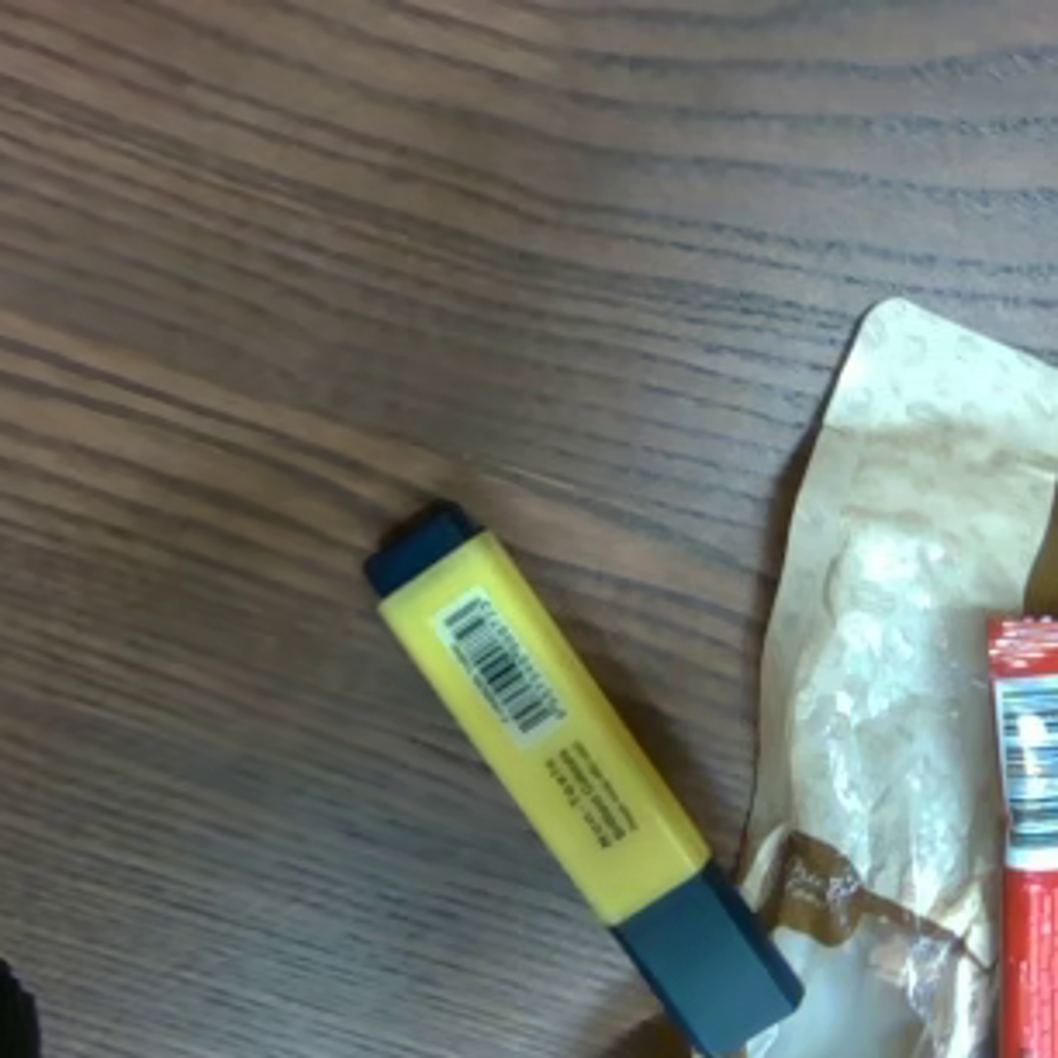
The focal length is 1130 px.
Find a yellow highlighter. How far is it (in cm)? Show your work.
Pixel: (471, 624)
Opposite edges: (406, 530), (760, 1029)
Apparent size = sqrt((760 - 406)^2 + (1029 - 530)^2) = 612 px
Actual size ≈ 11.6 cm
Depth = focal length * actual size / apparent size = 1130 * 11.6 / 612 = 21.4 cm
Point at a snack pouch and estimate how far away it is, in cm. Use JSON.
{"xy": [1011, 496], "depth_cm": 20.2}
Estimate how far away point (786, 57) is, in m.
0.20
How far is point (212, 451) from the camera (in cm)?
21.3
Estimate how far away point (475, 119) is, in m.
0.20
